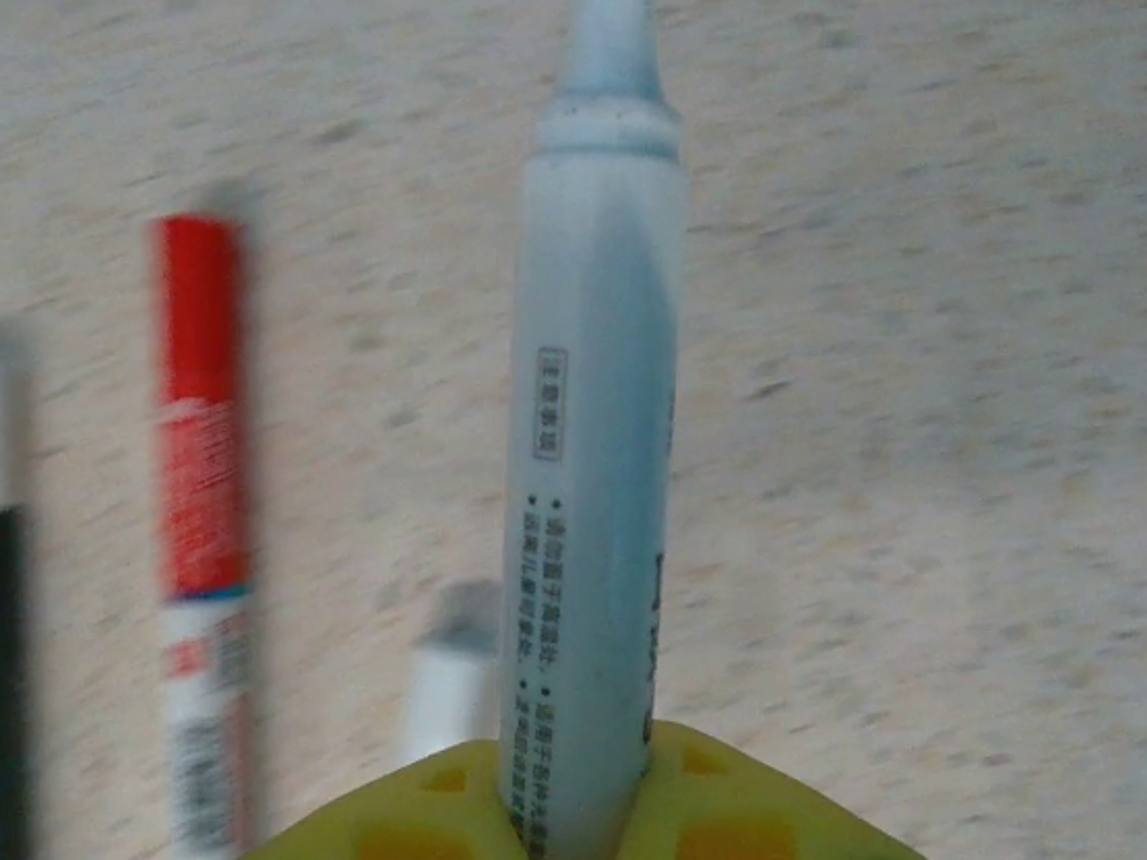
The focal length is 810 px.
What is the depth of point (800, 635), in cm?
15.8
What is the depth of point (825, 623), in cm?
15.7
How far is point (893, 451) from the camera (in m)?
0.16
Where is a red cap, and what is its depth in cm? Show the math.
Position in the image: (199, 244)
Opposite edges: (199, 216), (199, 395)
Size in the image = 395 − 216 = 179 px
Physical size ≈ 3.5 cm
Distance from the camera = focal length × physical size / size in the image = 810 × 3.5 / 179 = 15.8 cm
